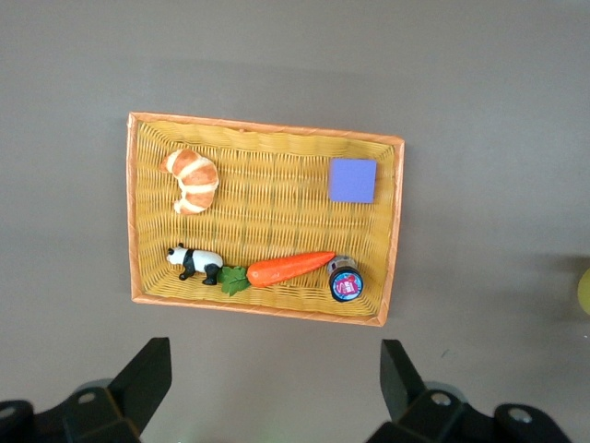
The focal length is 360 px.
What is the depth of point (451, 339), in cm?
62.1
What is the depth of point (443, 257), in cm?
59.7
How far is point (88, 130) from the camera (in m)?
0.57
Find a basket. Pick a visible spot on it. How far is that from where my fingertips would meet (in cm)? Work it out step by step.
Where the fingertips would meet: at (275, 360), depth ≈ 16.4 cm
Basket: at (271, 211), depth ≈ 58.3 cm
Forward = object depth - fingertip depth = 58.3 - 16.4 = 41.9 cm
Right of the fingertips ≈ -3.3 cm
Down from the fingertips ≈ -8.4 cm
Straight-line distance = √(forward² + right² + down²) = √(41.9² + (-3.3)² + (-8.4)²) = 42.9 cm
